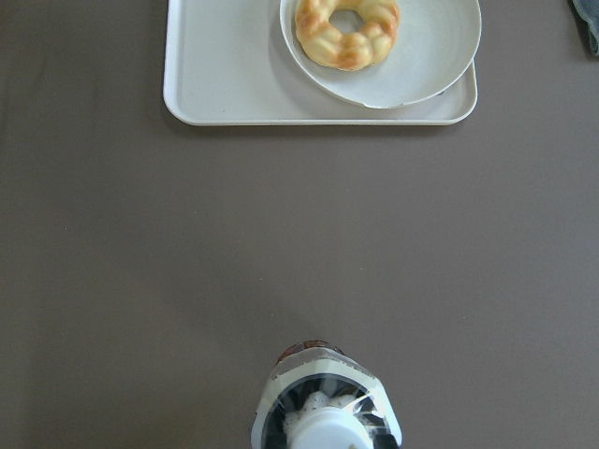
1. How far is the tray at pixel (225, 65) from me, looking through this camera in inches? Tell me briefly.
Along the camera's viewing axis, the tray at pixel (225, 65) is 17.2 in out.
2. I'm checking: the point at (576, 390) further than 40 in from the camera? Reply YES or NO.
NO
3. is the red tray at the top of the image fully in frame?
The tray is white, and its top is cut off.
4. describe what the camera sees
A dark grey-brown surface with a ring-shaped bread on a white dish over a white tray at the top, a white-topped object at the bottom edge, and a bit of blue-grey material in the top right corner.
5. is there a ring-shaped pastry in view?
Yes, there is.
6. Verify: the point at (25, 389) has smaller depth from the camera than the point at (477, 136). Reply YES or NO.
YES
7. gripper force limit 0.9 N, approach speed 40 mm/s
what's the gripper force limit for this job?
The gripper force limit is 0.9 N.
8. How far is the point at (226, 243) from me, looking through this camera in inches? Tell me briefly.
From the viewpoint of this photo, the point at (226, 243) is 15.7 in away.
